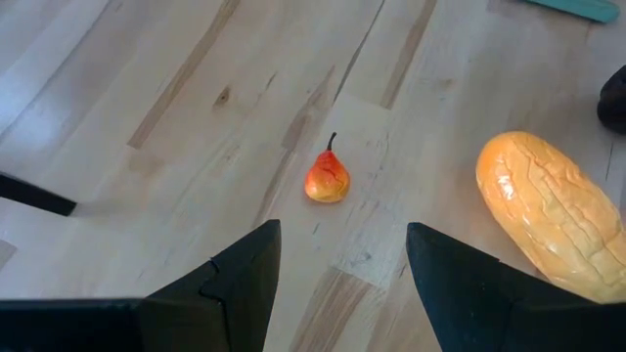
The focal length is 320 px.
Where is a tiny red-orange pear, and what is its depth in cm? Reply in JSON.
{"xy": [327, 181], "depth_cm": 20.6}
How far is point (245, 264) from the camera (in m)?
0.07
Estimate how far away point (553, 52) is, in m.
0.27
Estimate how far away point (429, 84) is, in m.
0.26
